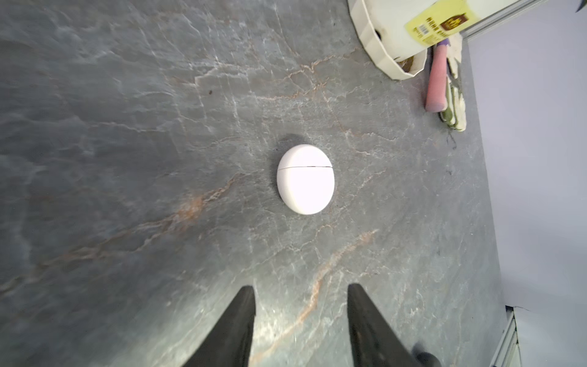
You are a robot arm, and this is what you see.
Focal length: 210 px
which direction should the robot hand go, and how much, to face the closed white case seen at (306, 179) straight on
0.8 centimeters to the right, 2.2 centimeters up
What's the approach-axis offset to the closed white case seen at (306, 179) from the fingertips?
Around 7.0 centimeters
